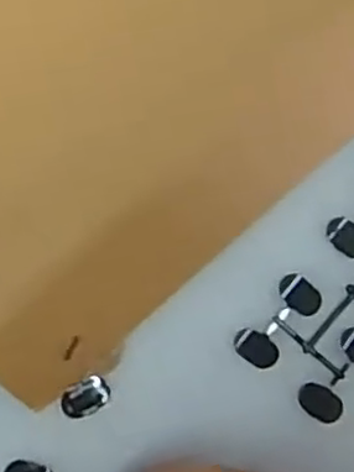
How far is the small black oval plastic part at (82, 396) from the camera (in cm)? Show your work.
Edges: (62, 412), (108, 384)
Actual span ≈ 2.1 cm
Span in the image = sqrt((108 - 62)^2 + (412 - 384)^2) = 54 px
Focal length ≈ 850 px
Distance = focal length * actual span / span in the image = 850 * 2.1 / 54 = 33.1 cm
